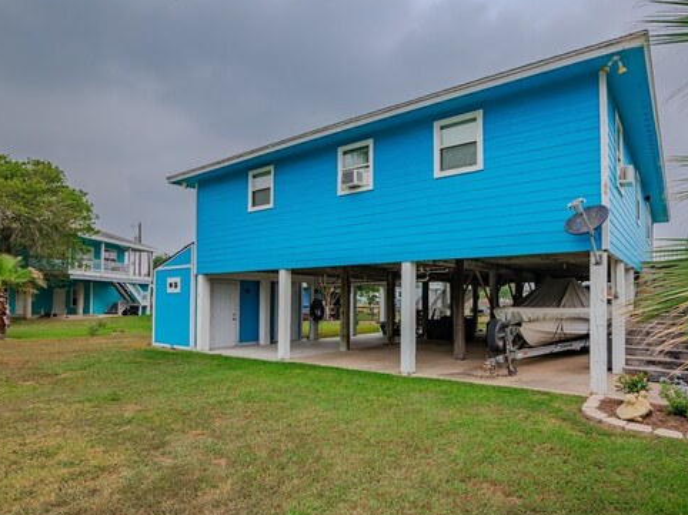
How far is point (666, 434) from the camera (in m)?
4.641
